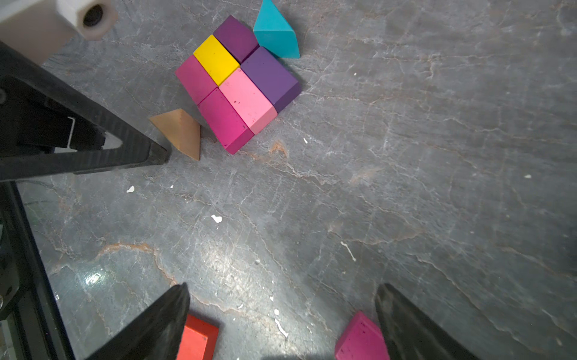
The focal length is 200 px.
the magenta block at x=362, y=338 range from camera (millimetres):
123
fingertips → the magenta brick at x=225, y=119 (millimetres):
152
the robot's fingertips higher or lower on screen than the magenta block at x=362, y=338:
higher
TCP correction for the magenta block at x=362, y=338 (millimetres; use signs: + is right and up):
48, -49
